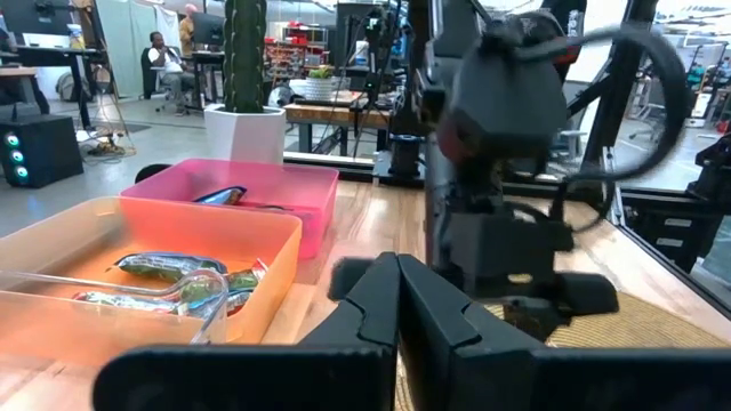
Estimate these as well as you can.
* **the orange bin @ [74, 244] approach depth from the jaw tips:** 27cm
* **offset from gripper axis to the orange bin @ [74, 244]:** 34cm left and 12cm down
